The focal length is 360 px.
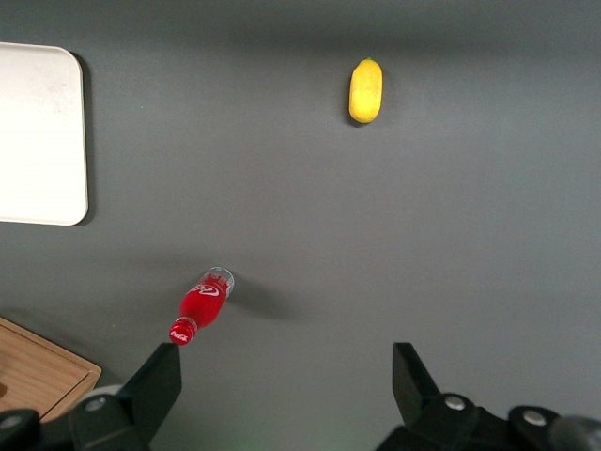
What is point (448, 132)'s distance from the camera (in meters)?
0.569

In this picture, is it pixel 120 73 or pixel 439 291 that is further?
pixel 439 291

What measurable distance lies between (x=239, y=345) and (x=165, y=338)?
0.426 feet

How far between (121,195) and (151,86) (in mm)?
178

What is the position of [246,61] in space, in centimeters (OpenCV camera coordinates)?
(-8.8, -24.9, 54.5)

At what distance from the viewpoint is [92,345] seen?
2.066 feet

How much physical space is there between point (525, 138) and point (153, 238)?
0.623m

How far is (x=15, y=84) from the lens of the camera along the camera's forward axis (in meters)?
0.545

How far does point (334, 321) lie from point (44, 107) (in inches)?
22.69

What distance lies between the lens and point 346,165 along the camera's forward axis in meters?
0.577

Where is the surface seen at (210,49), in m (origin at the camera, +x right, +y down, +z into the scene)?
(-0.141, -0.265, 0.540)

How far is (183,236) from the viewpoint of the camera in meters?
0.595

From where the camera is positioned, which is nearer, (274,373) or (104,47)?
(104,47)

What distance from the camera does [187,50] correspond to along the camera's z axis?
540mm

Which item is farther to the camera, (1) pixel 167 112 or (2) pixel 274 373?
(2) pixel 274 373

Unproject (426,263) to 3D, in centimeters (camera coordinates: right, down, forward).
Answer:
(20.6, 6.3, 61.0)

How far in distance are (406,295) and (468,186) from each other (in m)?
0.208

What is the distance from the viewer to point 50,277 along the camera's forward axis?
60.5cm

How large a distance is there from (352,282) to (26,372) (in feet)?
1.734

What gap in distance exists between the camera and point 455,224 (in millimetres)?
597

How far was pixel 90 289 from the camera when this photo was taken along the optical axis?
610 mm
